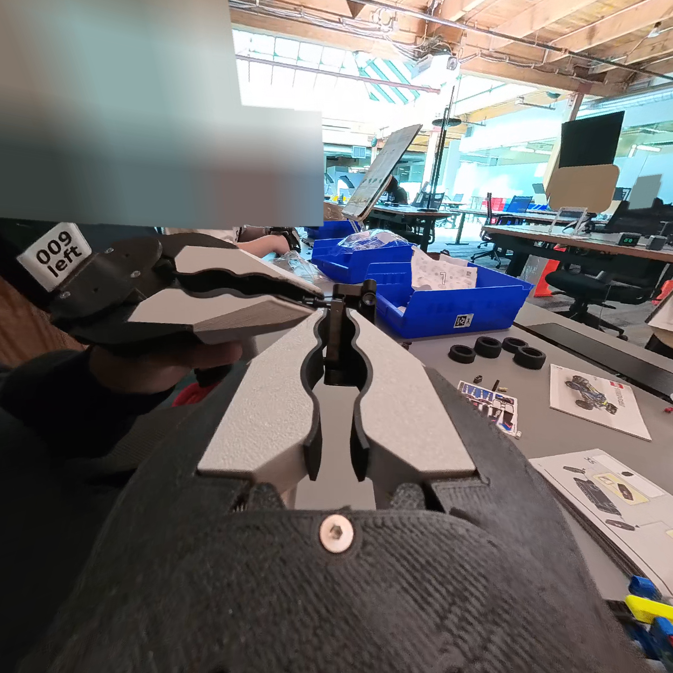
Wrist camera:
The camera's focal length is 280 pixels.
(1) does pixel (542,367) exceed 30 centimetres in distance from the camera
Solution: yes
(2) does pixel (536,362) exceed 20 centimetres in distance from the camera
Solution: yes
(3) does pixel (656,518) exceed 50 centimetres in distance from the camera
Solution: no
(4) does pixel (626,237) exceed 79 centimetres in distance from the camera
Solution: yes
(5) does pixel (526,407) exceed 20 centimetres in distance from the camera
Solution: yes
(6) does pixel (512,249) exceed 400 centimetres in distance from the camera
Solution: no
